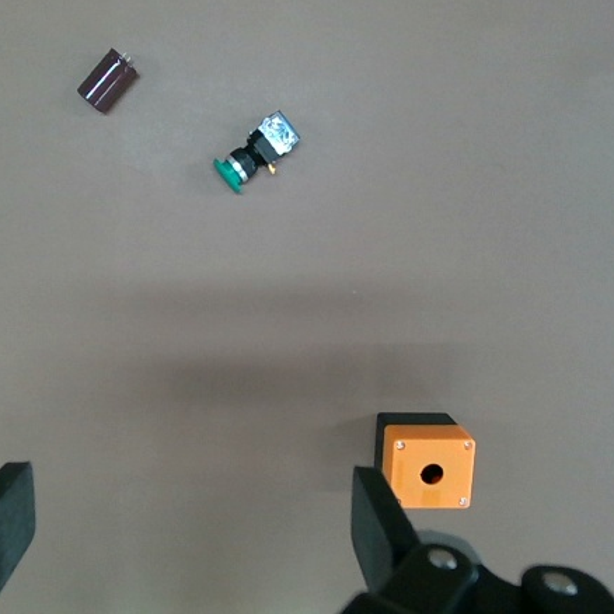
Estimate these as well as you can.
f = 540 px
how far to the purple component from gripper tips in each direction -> 9.5 cm left, 20.6 cm up and 35.3 cm forward in the hand's frame.
